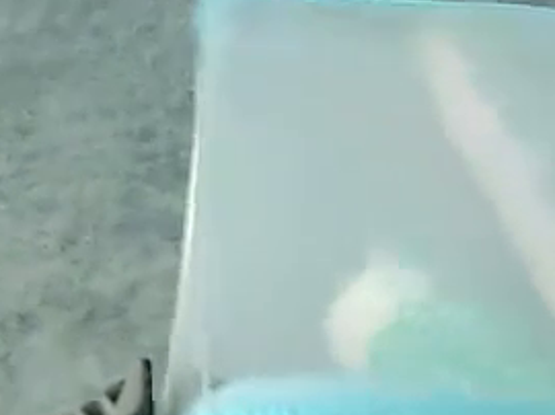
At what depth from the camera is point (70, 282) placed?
238 millimetres

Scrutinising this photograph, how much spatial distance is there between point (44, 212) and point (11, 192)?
1.4 cm

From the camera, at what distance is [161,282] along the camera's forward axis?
0.236 meters

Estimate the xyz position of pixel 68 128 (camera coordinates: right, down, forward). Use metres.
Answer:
(-0.062, -0.024, 0.277)

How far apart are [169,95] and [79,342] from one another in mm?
90

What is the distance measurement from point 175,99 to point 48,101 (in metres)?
0.040

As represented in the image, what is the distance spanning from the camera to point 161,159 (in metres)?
0.266

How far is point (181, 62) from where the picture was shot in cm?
29.3

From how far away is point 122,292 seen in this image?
0.770 feet

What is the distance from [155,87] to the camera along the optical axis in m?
0.287

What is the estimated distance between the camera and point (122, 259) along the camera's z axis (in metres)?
0.242

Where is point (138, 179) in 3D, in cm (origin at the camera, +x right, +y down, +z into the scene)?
(-3.9, -0.8, 26.1)

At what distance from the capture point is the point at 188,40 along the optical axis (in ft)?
0.987

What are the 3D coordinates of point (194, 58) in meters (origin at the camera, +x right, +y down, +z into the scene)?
(-0.026, -0.047, 0.294)

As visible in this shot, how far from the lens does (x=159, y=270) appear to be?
23.9 cm
